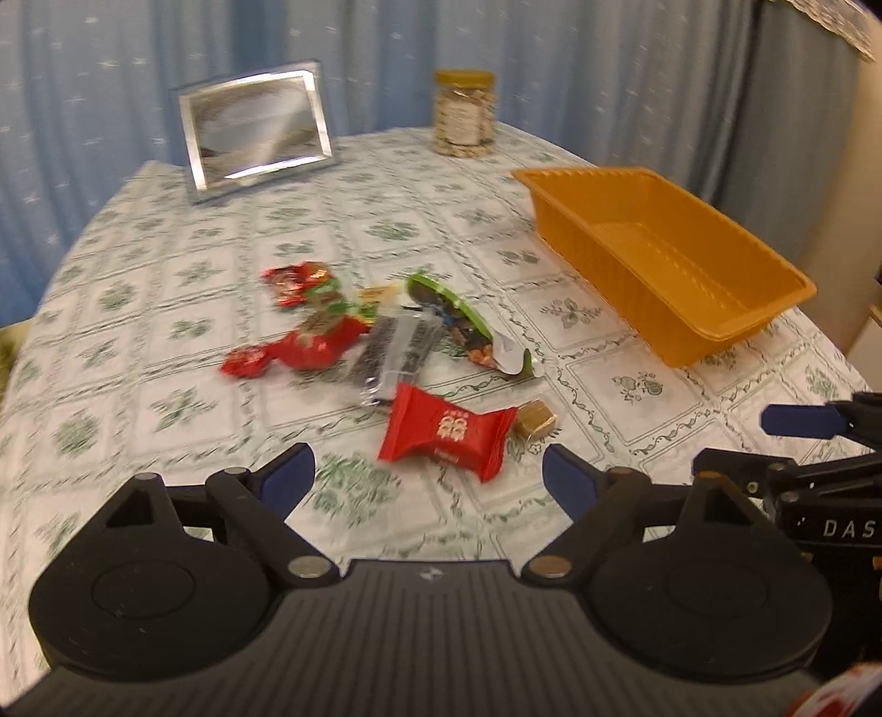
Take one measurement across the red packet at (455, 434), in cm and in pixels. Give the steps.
Real size ~ 6.2 cm
Edge pixels: (389, 420), (504, 445)
Size in the image = sqrt((504 - 389)**2 + (445 - 420)**2) = 118 px
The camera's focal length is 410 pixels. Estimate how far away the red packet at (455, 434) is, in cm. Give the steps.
Depth = focal length * real size / size in the image = 410 * 6.2 / 118 = 21.5 cm
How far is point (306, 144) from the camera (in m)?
0.508
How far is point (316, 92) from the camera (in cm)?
48.8
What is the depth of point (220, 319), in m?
0.308
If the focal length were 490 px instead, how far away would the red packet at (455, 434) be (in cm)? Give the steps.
Depth = focal length * real size / size in the image = 490 * 6.2 / 118 = 25.7 cm
